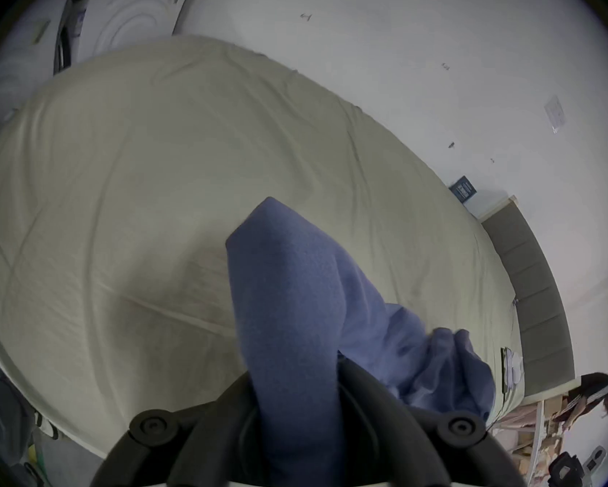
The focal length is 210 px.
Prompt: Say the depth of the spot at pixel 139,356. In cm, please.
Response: 11.8

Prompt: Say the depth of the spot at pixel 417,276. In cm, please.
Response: 35.4

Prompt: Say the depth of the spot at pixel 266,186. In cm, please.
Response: 27.3

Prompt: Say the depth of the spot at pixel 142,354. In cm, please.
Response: 12.0

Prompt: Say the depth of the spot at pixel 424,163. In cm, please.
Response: 97.8

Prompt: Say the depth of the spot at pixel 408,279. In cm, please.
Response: 33.4

